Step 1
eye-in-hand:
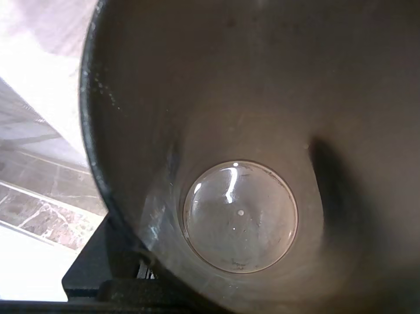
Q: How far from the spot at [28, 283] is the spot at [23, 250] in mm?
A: I'd say 65 mm.
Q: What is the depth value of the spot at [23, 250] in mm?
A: Around 552 mm.
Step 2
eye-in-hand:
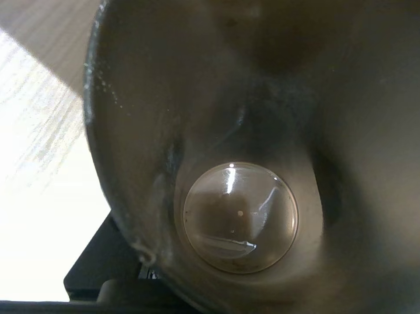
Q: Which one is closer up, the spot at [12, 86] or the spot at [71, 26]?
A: The closer one is the spot at [12, 86].
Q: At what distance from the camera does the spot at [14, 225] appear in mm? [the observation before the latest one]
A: 590 mm.
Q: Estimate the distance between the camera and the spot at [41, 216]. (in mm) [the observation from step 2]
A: It's about 178 mm away.
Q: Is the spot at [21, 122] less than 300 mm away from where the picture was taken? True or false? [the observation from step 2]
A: True
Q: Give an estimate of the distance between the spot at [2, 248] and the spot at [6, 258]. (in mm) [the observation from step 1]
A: approx 22 mm
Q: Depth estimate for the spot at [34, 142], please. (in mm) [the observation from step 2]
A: Around 164 mm.
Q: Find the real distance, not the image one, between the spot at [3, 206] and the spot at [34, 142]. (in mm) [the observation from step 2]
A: Roughly 37 mm in a straight line.
